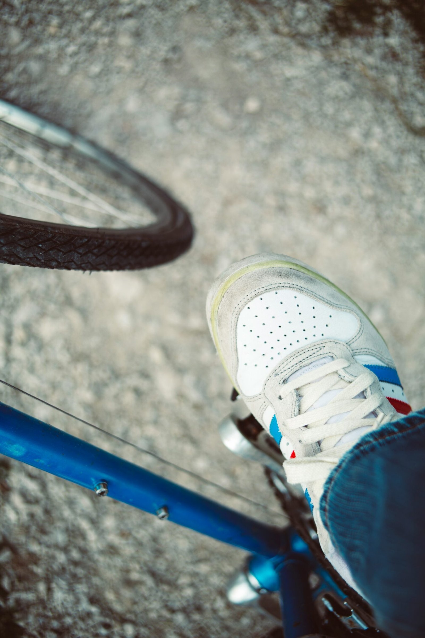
[request] distance camera the spot at pixel (315, 290)
[centimetres]
[reply] Approximately 33.9 cm.
[request] Quick one: depth of the white sneaker? [centimetres]
[reply] It's roughly 32.1 cm from the lens.
[request] distance the white sneaker at pixel (304, 368) and the spot at pixel (58, 530)
[centimetres]
[reply] Close to 30.0 cm.
[request] The spot at pixel (11, 364) — depth? [centimetres]
[reply] The depth is 47.4 cm.
[request] hey which is further back, the spot at pixel (298, 326) or the spot at pixel (58, 530)
[reply] That would be the spot at pixel (58, 530).
